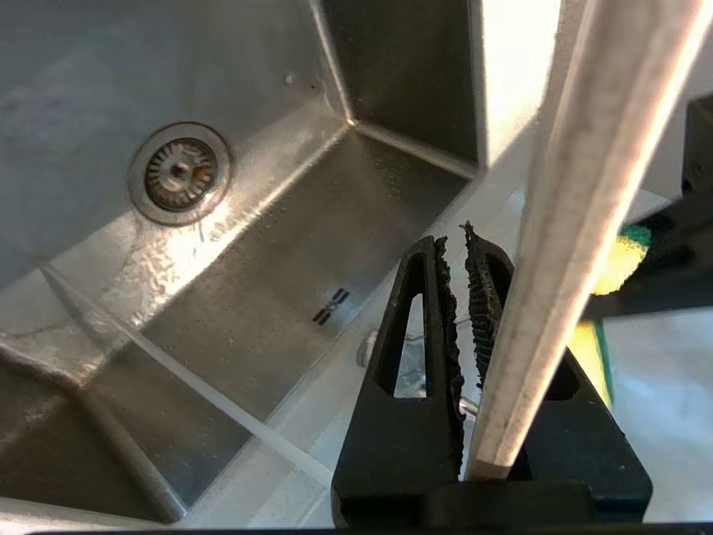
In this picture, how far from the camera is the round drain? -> about 50.7 cm
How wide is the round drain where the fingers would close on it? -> about 11.5 cm
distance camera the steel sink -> about 55.8 cm
